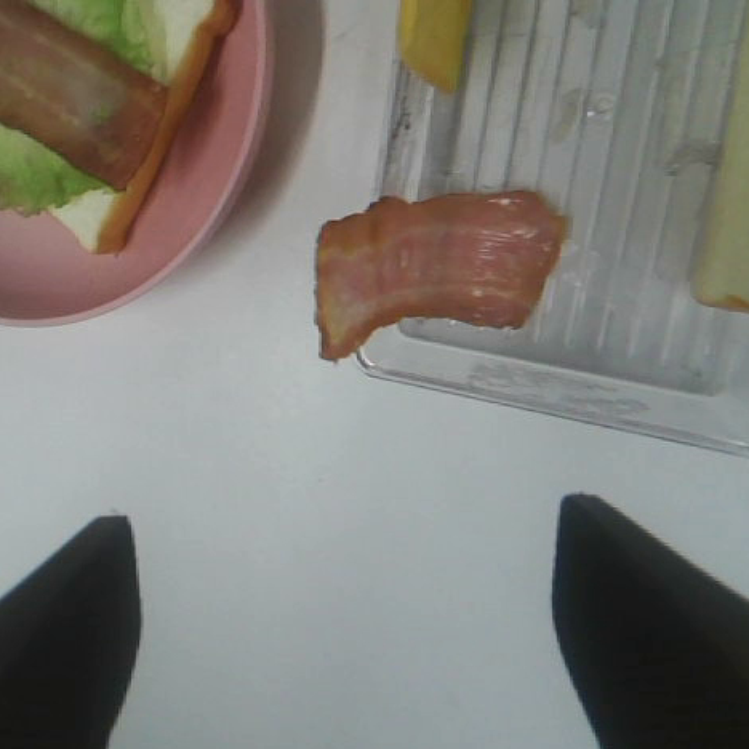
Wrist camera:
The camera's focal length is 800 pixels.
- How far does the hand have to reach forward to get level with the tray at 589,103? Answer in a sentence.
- The tray is 0.19m ahead.
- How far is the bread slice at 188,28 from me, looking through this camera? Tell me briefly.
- Around 0.28m.
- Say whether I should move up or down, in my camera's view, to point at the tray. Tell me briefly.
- Up from the camera's view.
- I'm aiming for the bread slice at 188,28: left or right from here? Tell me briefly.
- Left, that's it.
